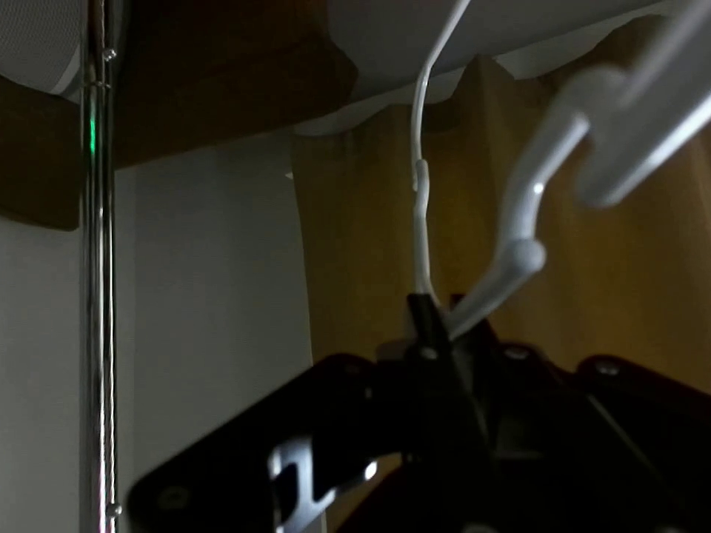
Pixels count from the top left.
Given the rack post seen at (98, 296) and pixel (184, 109), return the one closer to the camera.
The rack post seen at (98, 296).

How far do you reckon the rack post seen at (98, 296) is from pixel (486, 405)? Roughly is fine. Say it as you would aloud.
Thirty-six centimetres.

Does pixel (155, 186) appear closer to the camera than pixel (451, 249) in this picture?
No.

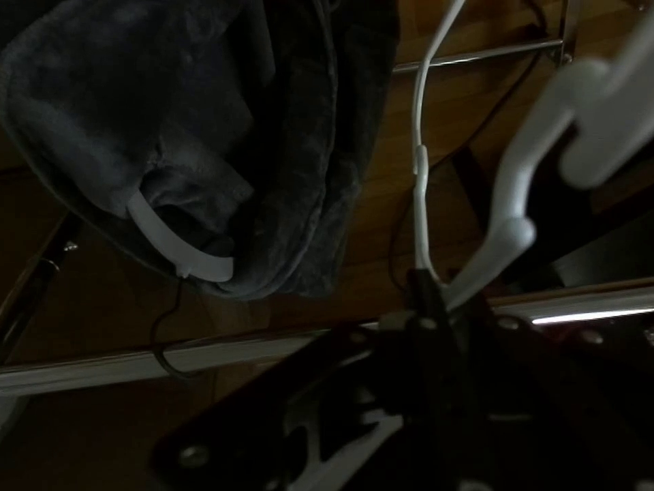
Given pixel (553, 287) and pixel (387, 224), return the one closer to the camera.
Pixel (553, 287).

How far do you reckon pixel (71, 445) is from pixel (356, 353)? Roughly is fine. Say it as you would aloud.
One hundred twelve centimetres.

Does pixel (599, 202) appear closer to the camera than pixel (112, 36) in this picture?
No.

